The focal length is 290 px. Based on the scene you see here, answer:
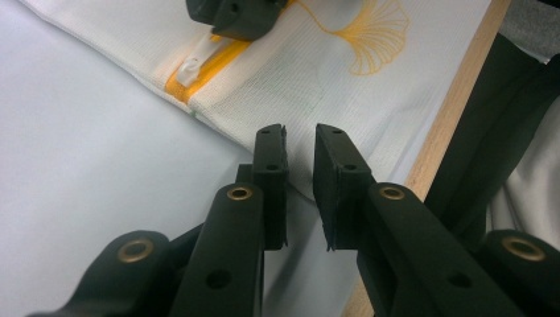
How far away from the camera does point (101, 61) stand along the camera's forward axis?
125 mm

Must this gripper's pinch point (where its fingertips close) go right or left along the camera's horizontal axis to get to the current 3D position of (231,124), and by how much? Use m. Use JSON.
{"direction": "left", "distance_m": 0.029}

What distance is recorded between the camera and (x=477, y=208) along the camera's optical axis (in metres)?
0.18

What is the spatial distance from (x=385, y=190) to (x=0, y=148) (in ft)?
0.44

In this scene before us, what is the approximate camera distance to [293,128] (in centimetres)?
11.1

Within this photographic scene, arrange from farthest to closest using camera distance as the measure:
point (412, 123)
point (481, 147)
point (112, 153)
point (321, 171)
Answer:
1. point (481, 147)
2. point (412, 123)
3. point (112, 153)
4. point (321, 171)

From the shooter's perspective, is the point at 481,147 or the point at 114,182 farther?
the point at 481,147

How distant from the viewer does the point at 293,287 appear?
9.6cm

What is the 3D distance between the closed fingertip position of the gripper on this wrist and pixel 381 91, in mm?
54

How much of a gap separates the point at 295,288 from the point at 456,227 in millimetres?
131

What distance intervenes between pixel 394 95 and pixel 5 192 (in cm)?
15.7

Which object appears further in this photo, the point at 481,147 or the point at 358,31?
the point at 481,147

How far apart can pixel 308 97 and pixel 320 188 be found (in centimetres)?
5.2

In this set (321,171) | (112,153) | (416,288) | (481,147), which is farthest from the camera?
(481,147)

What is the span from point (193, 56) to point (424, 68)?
11.1 cm

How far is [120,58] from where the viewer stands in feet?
0.41

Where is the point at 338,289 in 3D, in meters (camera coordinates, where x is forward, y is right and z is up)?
(0.097, 0.020, -0.044)

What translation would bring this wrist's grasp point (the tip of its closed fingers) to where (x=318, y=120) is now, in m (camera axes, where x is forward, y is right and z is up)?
(0.003, 0.006, 0.017)

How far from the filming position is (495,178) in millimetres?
197

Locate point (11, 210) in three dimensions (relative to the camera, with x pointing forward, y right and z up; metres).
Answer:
(0.096, -0.091, -0.018)

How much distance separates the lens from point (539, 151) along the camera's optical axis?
0.661 feet

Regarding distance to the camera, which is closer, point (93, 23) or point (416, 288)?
point (416, 288)

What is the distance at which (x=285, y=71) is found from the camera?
130 millimetres

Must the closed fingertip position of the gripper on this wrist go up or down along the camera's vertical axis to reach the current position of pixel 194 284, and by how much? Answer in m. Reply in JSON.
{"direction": "down", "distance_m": 0.018}

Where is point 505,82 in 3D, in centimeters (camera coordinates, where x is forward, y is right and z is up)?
(25.4, 20.1, 6.8)

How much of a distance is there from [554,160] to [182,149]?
0.23 metres

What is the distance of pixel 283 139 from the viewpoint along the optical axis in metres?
0.09
